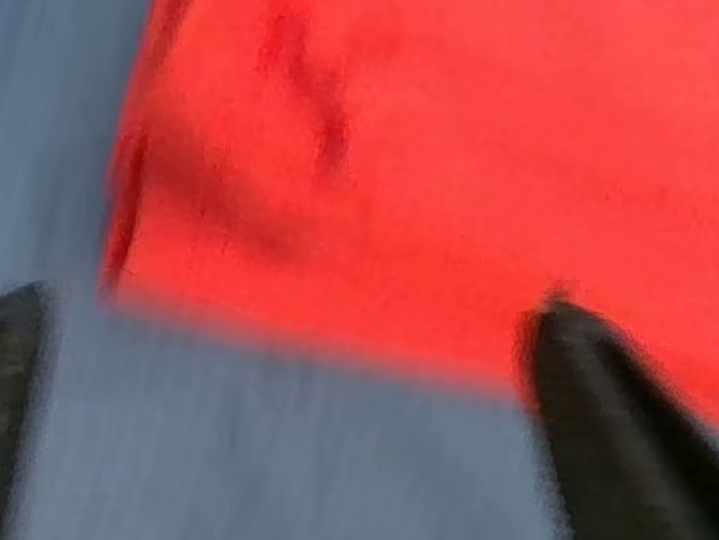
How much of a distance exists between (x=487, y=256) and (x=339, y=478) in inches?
2.57

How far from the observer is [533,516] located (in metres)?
0.26

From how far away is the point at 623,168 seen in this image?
25.1cm

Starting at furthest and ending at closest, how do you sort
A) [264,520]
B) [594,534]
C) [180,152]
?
[264,520], [180,152], [594,534]

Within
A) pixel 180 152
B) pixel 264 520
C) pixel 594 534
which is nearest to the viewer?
pixel 594 534

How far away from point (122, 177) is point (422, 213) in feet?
0.23

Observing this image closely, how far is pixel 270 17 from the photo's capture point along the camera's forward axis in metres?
0.20

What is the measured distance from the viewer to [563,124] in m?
0.24

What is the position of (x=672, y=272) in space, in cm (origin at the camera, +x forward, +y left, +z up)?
(25.3, -7.8, -0.1)

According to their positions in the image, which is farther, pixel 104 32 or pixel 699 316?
pixel 699 316

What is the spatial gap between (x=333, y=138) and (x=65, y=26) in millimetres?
65

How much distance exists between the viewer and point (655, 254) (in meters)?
0.25

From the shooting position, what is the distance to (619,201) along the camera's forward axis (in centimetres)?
24.7

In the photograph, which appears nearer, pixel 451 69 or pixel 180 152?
pixel 180 152

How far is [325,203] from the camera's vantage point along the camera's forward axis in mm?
207

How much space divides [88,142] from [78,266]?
0.091 ft

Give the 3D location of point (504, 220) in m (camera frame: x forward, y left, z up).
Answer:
(0.232, -0.033, 0.011)

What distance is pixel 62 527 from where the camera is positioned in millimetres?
216

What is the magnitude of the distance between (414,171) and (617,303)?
6.9 centimetres

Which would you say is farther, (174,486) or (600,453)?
(174,486)

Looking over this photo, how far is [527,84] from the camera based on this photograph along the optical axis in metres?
0.24

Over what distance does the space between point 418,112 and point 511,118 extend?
0.093 ft

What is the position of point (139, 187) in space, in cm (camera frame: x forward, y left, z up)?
(19.1, 4.6, 1.7)
